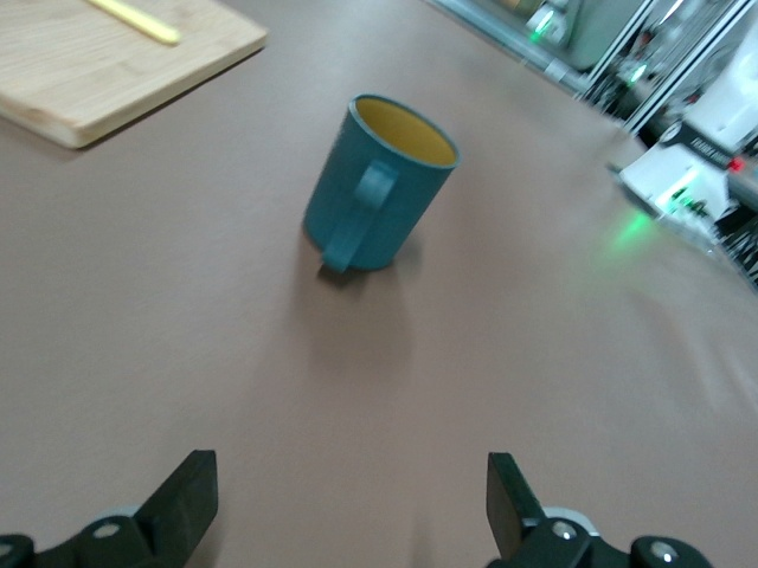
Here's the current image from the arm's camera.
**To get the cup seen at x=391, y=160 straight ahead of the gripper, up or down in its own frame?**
Up

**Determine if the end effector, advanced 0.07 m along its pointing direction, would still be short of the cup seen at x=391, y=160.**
Yes

